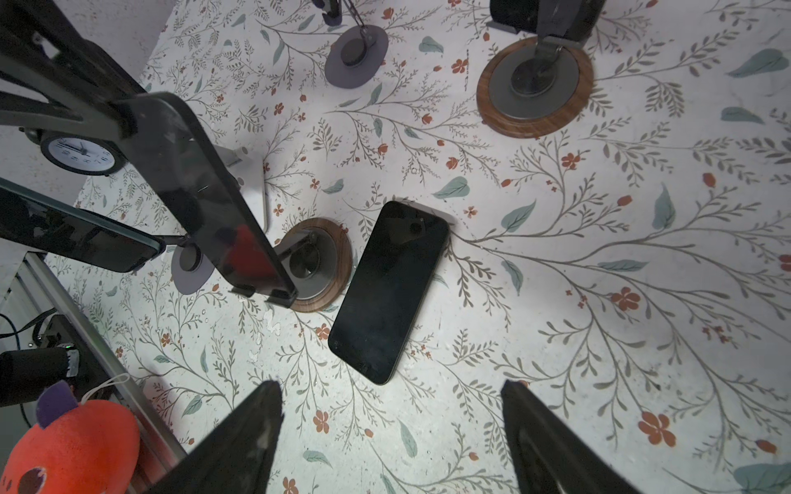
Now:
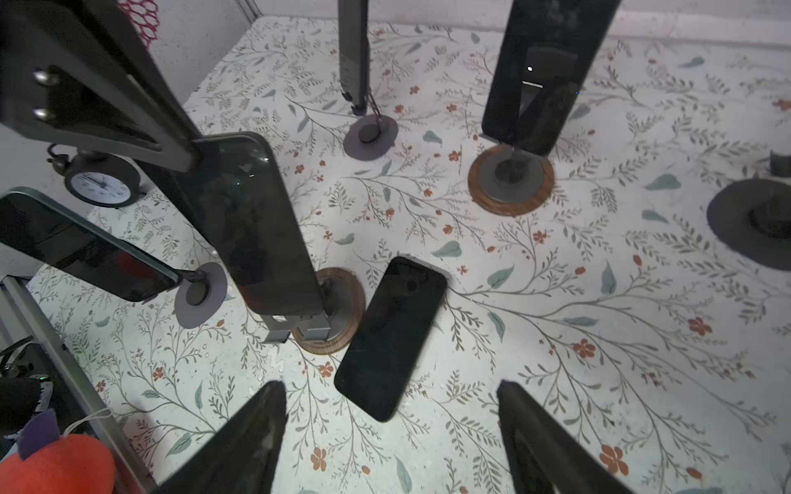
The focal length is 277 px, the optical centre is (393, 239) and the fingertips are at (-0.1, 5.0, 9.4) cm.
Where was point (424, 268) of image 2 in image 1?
[422, 214]
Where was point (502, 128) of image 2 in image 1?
[517, 8]
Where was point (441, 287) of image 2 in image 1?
[443, 236]
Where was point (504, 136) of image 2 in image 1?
[521, 19]
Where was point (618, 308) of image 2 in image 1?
[676, 246]
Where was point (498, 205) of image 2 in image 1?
[515, 124]
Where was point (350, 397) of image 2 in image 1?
[347, 361]
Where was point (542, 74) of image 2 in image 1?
out of view
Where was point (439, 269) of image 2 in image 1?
[442, 213]
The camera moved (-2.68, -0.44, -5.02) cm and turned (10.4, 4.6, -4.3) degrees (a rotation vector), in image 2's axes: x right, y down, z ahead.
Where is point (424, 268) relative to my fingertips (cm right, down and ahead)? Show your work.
In image 1: (422, 214)
Lens distortion: small
Corrected for the turn = (422, 214) rotated by (-10.4, -4.6, 4.3) degrees = (400, 266)
Parallax in x = 400 - 424 = -24 px
Pixels from centre = 400 - 393 = 7 px
Depth = (focal length × move right - pixels from centre × move ahead) / parallax = (277 × (-2.68) - 7 × (-5.02)) / (-24) = (-742.36 - (-35.14)) / (-24) = -707.22 / (-24) = 29.5 cm
Right of the camera ≈ 3.3 cm
Down from the camera ≈ 2.9 cm
Offset = (right, down, depth) - fingertips = (3.3, 2.9, 29.5) - (-0.1, 5.0, 9.4) = (3.4, -2.1, 20.1) cm
Between the fingers? no
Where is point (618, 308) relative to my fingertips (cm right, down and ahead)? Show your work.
In image 1: (676, 246)
Lens distortion: small
Corrected for the turn = (676, 246) rotated by (-10.4, -4.6, 4.3) degrees = (638, 314)
Parallax in x = 638 - 618 = 20 px
Pixels from centre = 638 - 393 = 245 px
Depth = (focal length × move right - pixels from centre × move ahead) / parallax = (277 × (-2.68) - 245 × (-5.02)) / 20 = (-742.36 - (-1229.9)) / 20 = 487.54 / 20 = 24.4 cm
Right of the camera ≈ 20.0 cm
Down from the camera ≈ 5.7 cm
Offset = (right, down, depth) - fingertips = (20.0, 5.7, 24.4) - (-0.1, 5.0, 9.4) = (20.1, 0.7, 15.0) cm
Between the fingers? no
